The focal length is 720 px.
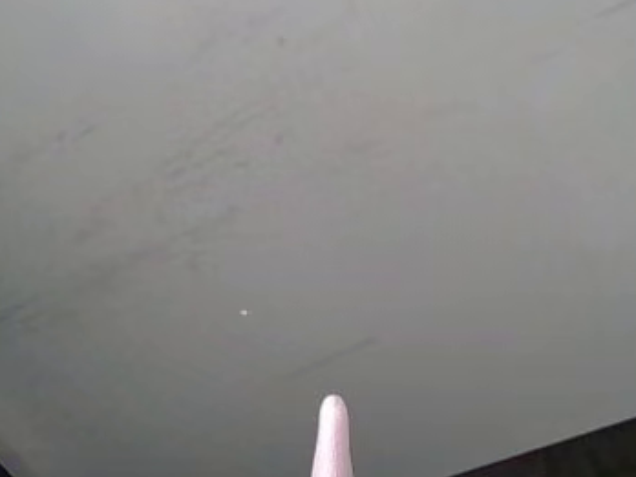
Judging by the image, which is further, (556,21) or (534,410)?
(534,410)

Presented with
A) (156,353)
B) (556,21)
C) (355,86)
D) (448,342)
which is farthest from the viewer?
(156,353)

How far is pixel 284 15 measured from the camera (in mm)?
632

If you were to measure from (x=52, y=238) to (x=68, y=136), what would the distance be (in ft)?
0.386

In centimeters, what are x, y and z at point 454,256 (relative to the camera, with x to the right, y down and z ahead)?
(13.1, 1.9, 70.5)

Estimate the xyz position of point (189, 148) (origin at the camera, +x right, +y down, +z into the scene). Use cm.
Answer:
(-12.3, -8.5, 69.2)

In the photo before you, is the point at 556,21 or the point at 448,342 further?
the point at 448,342

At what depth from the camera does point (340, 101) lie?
65.6cm

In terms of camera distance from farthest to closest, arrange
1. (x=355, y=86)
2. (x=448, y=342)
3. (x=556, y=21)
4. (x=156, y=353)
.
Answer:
(x=156, y=353)
(x=448, y=342)
(x=355, y=86)
(x=556, y=21)

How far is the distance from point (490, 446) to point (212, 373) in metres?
0.321

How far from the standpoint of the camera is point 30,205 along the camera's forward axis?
2.419ft

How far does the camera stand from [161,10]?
64.2 centimetres

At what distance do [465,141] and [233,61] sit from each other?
21.9 cm

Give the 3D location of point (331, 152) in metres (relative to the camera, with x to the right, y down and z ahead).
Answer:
(0.012, -0.078, 0.677)

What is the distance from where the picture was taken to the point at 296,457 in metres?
0.832

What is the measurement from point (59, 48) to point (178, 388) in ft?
1.261

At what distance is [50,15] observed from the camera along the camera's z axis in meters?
0.654

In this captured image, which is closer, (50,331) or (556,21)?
(556,21)

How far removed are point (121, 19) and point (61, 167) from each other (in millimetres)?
162

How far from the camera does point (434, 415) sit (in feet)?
2.574

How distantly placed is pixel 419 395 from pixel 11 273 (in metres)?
0.466

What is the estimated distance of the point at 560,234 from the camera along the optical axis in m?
0.683

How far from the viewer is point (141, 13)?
64.4cm
